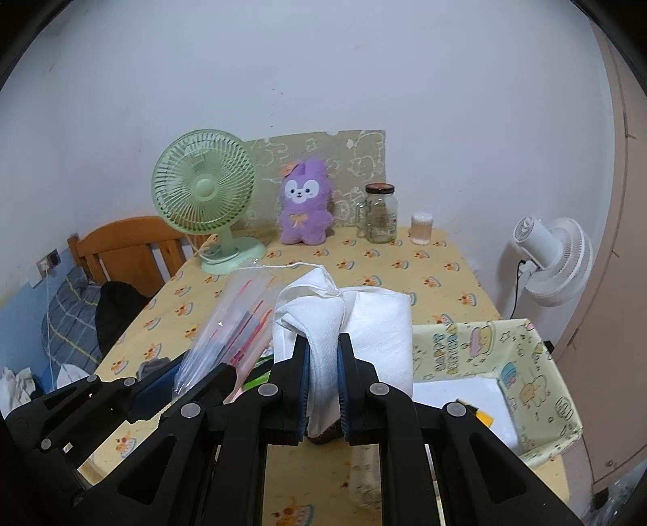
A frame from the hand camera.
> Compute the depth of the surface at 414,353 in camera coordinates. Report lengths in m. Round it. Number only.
0.23
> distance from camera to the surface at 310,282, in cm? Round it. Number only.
12
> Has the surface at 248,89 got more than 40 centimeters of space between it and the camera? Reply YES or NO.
YES
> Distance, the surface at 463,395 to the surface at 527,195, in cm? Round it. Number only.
74
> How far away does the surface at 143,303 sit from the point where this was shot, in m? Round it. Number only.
0.80
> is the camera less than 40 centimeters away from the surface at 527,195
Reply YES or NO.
NO
